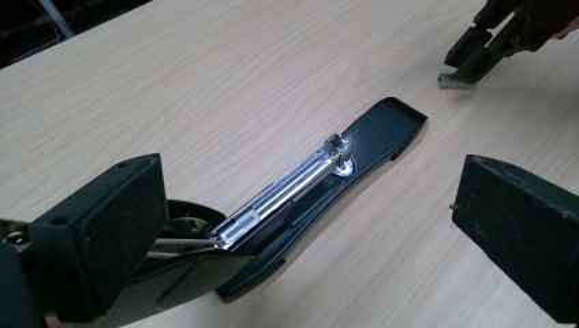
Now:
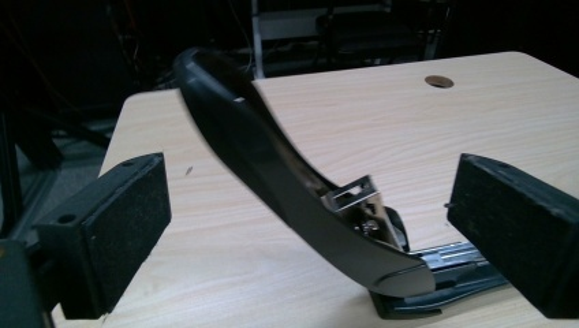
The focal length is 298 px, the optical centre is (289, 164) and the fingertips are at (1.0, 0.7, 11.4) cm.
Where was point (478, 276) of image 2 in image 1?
[308, 205]
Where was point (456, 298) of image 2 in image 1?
[295, 237]
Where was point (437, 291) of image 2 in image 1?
[273, 243]
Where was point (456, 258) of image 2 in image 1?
[272, 205]
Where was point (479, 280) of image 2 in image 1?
[312, 207]
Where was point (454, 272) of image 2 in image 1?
[278, 217]
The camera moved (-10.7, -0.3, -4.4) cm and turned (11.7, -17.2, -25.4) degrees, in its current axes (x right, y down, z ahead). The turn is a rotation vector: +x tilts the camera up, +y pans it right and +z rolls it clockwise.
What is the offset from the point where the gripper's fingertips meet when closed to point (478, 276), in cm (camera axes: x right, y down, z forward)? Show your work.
Same point in image 1: (308, 205)
Lens distortion: small
Without the rotation = (308, 205) rotated by (-11.7, 17.2, 25.4) degrees = (366, 298)
Disparity in x = 366 − 478 = -112 px
Pixels from centre = 366 − 289 = 77 px
Depth = (focal length × move right − pixels from centre × move ahead) / disparity = (298 × (-10.7) − 77 × (-4.4)) / (-112) = (-3188.6 − (-338.8)) / (-112) = -2849.8 / (-112) = 25.4 cm
Right of the camera ≈ 16.3 cm
Down from the camera ≈ 9.7 cm
From the fingertips = (right, down, depth) − fingertips = (16.3, 9.7, 25.4) − (1.0, 0.7, 11.4) = (15.3, 9.0, 14.0) cm
Is that point where the fingertips would close? no
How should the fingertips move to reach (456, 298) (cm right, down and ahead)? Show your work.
Same point in image 1: (295, 237)
Lens distortion: small
Without the rotation = (295, 237) rotated by (-11.7, 17.2, 25.4) degrees = (338, 324)
Disparity in x = 338 − 456 = -118 px
Pixels from centre = 338 − 289 = 49 px
Depth = (focal length × move right − pixels from centre × move ahead) / disparity = (298 × (-10.7) − 49 × (-4.4)) / (-118) = (-3188.6 − (-215.6)) / (-118) = -2973 / (-118) = 25.2 cm
Right of the camera ≈ 14.3 cm
Down from the camera ≈ 11.5 cm
From the fingertips = (right, down, depth) − fingertips = (14.3, 11.5, 25.2) − (1.0, 0.7, 11.4) = (13.3, 10.8, 13.8) cm
Is that point where the fingertips would close? no
